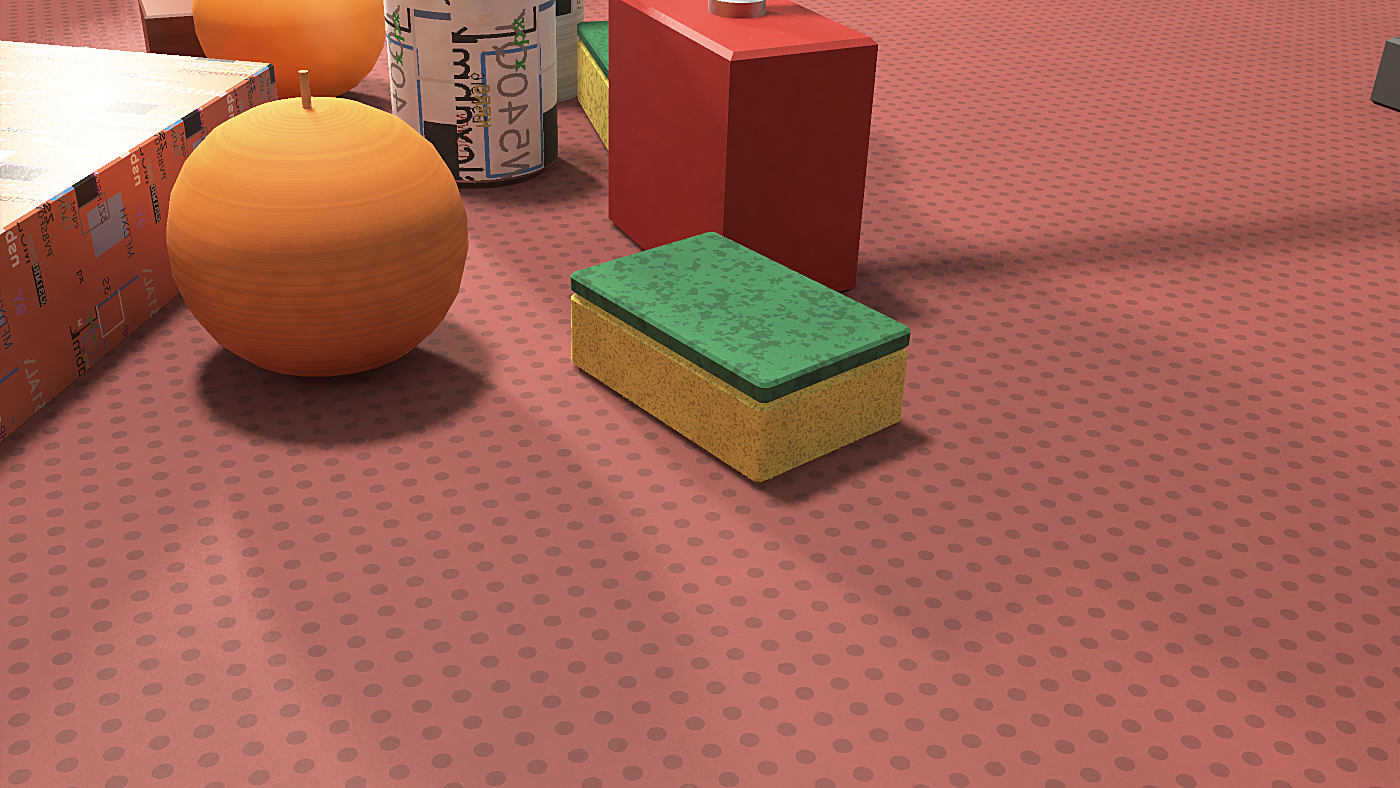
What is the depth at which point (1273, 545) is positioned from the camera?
35.0 cm

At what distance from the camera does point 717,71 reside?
0.419 m

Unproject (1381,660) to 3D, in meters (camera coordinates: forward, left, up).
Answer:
(0.311, -0.153, -0.060)

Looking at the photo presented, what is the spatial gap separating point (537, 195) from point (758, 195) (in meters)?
0.136

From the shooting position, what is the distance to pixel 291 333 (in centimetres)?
37.3

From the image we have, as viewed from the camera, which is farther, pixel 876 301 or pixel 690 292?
pixel 876 301

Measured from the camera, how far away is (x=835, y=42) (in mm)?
426

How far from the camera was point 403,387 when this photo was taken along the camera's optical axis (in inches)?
15.99

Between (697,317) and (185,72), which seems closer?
(697,317)

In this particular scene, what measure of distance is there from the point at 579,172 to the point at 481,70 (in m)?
0.065

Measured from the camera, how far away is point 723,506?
0.357 m

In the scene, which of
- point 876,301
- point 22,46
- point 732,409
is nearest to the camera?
point 732,409

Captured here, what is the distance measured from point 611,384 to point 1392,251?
0.313m

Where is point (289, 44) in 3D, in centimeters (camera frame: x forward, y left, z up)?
(58.8, 17.4, 14.8)

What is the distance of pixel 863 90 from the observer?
1.434 feet

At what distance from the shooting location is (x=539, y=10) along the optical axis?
0.526 metres

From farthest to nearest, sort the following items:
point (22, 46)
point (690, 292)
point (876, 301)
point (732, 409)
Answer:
point (22, 46)
point (876, 301)
point (690, 292)
point (732, 409)

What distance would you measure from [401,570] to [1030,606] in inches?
5.85

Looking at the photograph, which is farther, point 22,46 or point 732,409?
point 22,46

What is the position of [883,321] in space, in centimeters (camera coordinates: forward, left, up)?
(38.4, -5.1, 2.0)

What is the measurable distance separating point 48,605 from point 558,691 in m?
0.120

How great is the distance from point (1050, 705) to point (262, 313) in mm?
223

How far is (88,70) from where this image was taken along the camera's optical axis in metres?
0.487
